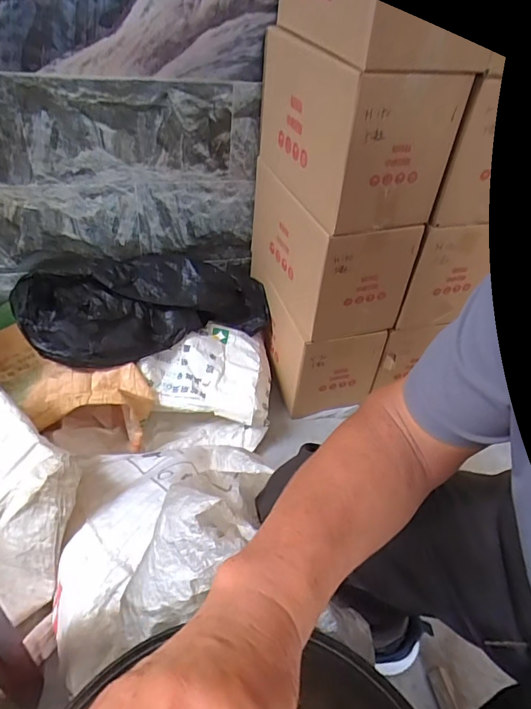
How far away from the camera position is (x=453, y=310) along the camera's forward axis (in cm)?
102.9

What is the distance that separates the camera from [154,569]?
1.267 ft

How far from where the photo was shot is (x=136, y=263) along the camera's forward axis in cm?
109.0

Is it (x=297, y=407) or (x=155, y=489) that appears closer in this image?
(x=155, y=489)

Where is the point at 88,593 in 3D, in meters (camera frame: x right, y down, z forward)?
(-0.227, 0.307, 0.601)

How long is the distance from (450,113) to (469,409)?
23.31 inches

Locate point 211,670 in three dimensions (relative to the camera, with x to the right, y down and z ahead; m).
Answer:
(-0.020, 0.121, 0.179)

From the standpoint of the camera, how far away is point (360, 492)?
0.319 metres

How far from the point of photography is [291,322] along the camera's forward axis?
1031 mm

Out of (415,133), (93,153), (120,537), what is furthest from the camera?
(93,153)

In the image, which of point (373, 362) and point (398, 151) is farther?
point (373, 362)

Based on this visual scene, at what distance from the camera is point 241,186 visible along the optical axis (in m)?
1.151

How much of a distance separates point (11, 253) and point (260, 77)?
67.9cm

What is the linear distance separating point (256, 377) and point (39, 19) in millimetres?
743

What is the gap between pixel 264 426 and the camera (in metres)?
1.016

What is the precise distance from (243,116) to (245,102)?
29 mm

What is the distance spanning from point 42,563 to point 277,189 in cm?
80.9

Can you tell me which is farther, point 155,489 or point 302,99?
point 302,99

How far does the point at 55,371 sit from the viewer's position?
1.001 m

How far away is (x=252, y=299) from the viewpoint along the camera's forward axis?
1.144m

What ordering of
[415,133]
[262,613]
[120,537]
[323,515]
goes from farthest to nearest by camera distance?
[415,133] > [120,537] > [323,515] > [262,613]

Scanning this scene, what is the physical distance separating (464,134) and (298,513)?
27.90 inches

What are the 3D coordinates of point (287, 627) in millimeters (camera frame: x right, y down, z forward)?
(11, 132, 227)
